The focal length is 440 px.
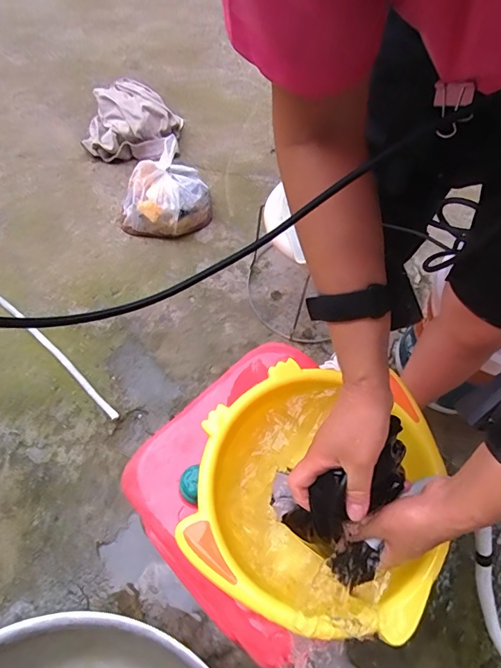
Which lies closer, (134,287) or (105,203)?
(134,287)

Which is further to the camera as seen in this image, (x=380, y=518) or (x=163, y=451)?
(x=163, y=451)

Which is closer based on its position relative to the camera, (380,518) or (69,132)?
(380,518)

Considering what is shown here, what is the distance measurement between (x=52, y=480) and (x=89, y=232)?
2.295 feet

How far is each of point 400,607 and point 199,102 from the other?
161.1 centimetres

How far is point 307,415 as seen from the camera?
20.39 inches

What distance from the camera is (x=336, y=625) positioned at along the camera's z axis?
388 millimetres

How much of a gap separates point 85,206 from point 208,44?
0.859 metres

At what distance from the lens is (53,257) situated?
1.254m

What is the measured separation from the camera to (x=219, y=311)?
3.929 ft

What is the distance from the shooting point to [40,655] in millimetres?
767

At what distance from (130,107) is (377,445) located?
1.383 m

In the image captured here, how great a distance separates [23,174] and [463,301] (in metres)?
1.349

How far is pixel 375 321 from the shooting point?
35.9 cm

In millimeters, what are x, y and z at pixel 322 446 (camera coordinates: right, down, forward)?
(65, 101, 392)

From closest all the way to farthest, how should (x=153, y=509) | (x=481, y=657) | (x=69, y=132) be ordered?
(x=153, y=509)
(x=481, y=657)
(x=69, y=132)

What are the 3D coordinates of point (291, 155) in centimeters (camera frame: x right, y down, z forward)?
(3.1, -13.3, 32.7)

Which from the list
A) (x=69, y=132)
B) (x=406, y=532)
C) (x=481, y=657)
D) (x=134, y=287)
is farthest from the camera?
(x=69, y=132)

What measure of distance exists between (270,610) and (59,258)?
3.686ft

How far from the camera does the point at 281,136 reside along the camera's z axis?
328 mm

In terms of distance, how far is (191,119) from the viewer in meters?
1.522

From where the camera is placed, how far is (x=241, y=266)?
123.5 cm

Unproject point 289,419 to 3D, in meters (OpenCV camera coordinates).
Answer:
(0.046, 0.101, 0.518)
